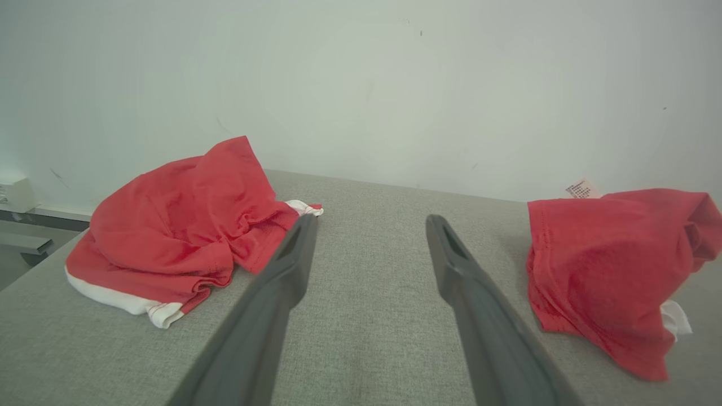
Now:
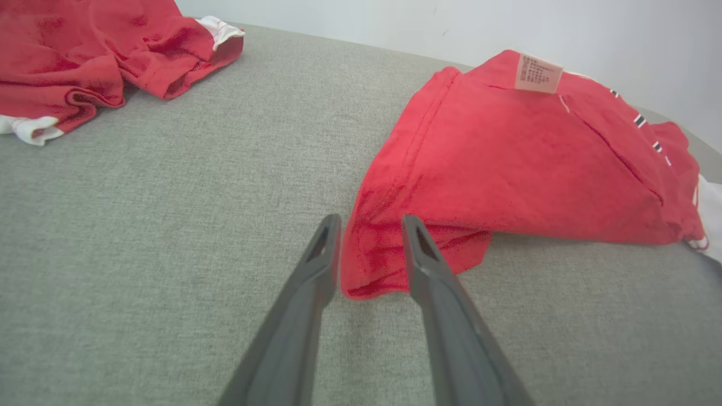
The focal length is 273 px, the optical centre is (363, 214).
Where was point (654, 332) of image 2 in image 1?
out of view
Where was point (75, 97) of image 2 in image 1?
[200, 286]
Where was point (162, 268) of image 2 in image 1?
out of view
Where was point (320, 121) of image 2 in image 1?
[388, 295]
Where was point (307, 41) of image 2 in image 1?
[365, 196]
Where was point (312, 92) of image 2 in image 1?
[377, 260]
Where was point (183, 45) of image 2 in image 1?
[274, 220]
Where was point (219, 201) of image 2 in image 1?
[312, 393]
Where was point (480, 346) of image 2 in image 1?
on the gripper
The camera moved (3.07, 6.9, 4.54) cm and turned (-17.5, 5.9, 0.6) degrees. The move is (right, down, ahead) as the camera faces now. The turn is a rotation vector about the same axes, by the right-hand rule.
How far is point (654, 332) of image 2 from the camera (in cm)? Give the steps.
In image 1: out of view, so can't triangulate
Estimated depth ≈ 16.1 cm
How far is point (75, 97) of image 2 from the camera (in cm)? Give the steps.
In image 1: (200, 286)
Lens distortion: too large to triangulate
Estimated depth ≈ 16.6 cm
